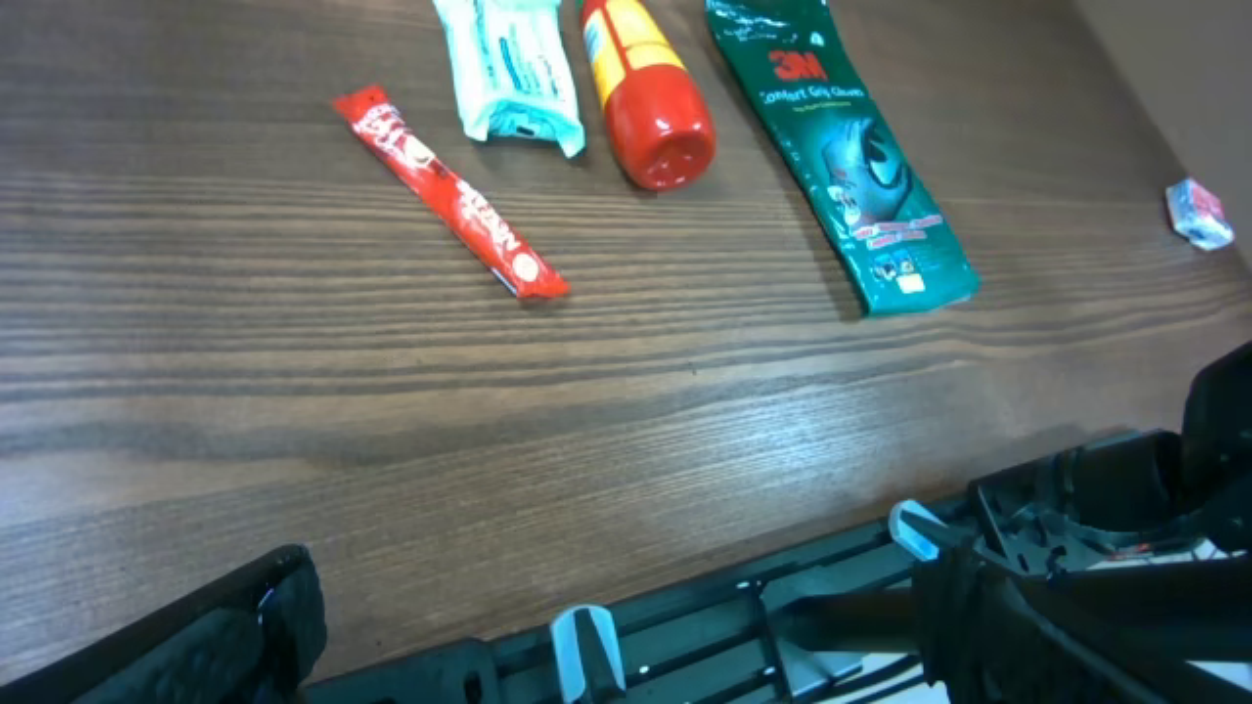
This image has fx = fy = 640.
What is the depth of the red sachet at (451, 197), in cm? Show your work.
Actual size ≈ 14.8 cm
Edge pixels: (352, 94), (546, 296)
Size in pixels = √((546 − 352)² + (296 − 94)²) = 280 px
Depth = focal length × actual size ÷ size in pixels = 640 × 14.8 ÷ 280 = 33.8 cm
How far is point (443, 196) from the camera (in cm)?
33.1
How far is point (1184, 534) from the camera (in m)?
0.347
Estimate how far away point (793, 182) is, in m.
0.466
